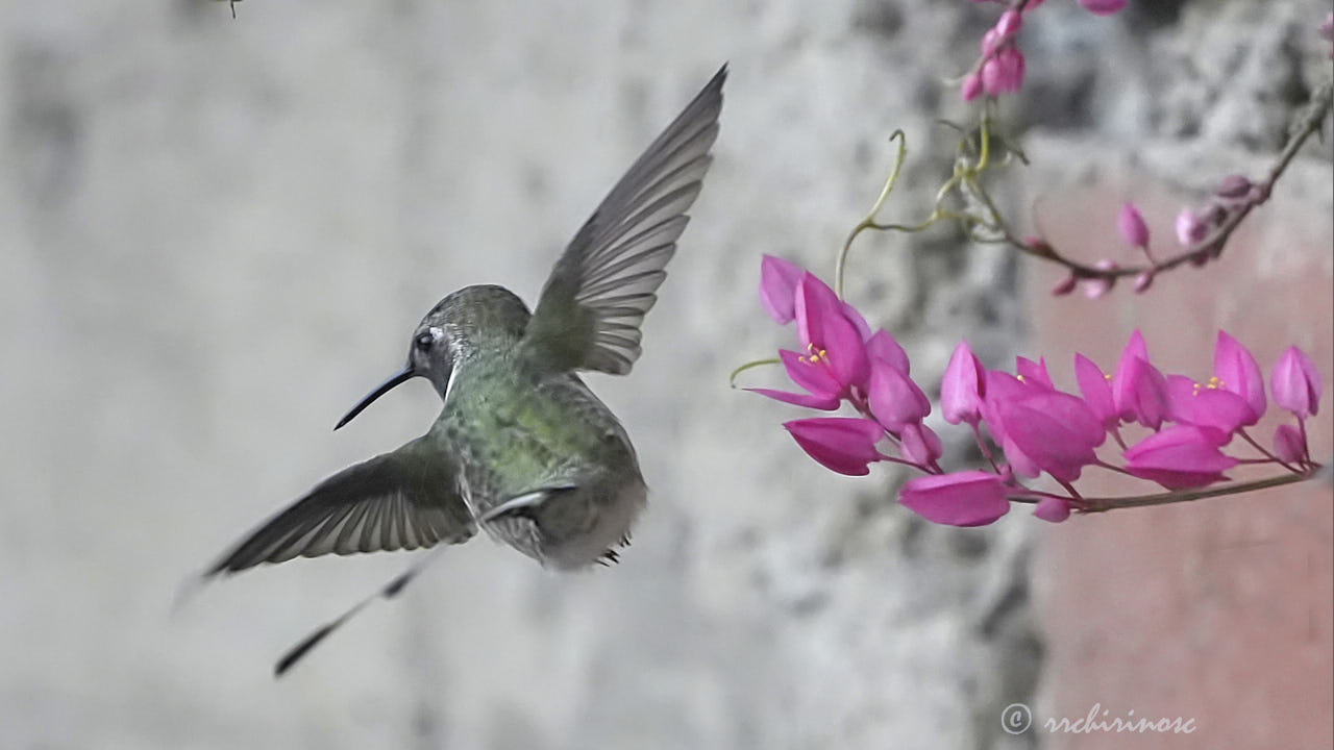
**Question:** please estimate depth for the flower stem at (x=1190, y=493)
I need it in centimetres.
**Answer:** Somewhere near 24.1 centimetres.

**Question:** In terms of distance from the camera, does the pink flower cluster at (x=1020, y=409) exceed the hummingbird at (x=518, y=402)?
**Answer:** no

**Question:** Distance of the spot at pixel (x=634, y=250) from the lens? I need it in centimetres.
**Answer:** Looks like 29.0 centimetres.

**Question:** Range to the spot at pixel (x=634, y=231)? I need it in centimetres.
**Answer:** Roughly 28.8 centimetres.

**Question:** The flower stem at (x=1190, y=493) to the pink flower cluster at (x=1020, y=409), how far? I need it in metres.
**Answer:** Looks like 0.021 metres.

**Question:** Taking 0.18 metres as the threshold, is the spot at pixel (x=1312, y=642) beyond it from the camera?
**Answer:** yes

